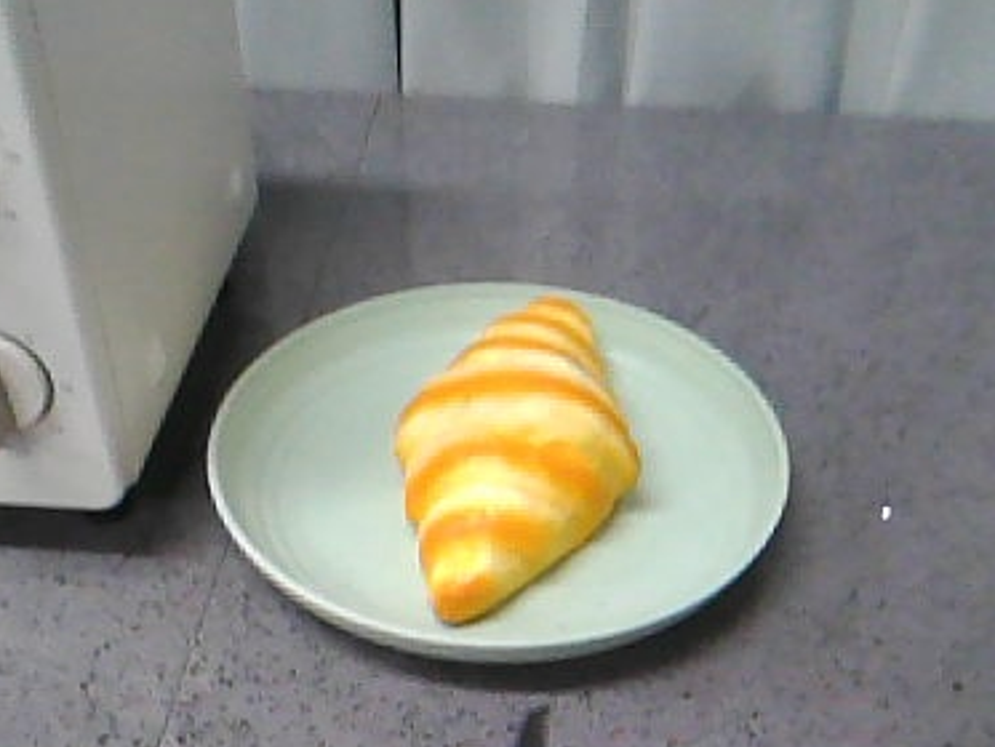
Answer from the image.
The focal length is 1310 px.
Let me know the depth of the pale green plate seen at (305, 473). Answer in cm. 46.6 cm
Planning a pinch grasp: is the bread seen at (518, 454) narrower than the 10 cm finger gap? yes
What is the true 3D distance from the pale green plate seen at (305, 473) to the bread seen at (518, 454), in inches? 3.5 in
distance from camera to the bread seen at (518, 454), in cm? 41.8 cm
